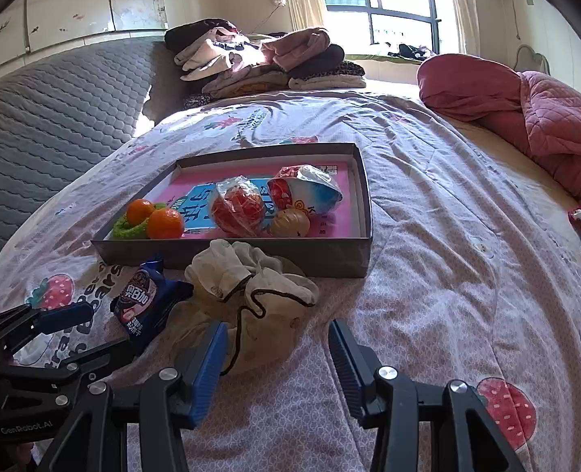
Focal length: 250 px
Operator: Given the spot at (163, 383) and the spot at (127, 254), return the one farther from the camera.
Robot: the spot at (127, 254)
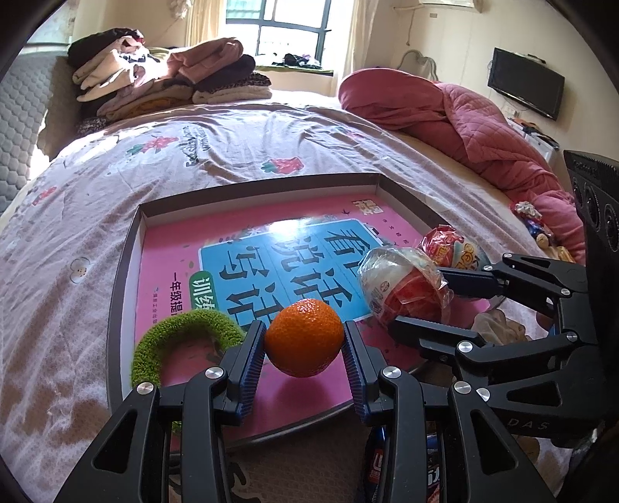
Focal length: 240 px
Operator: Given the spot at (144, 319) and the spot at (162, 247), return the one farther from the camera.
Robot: the spot at (162, 247)
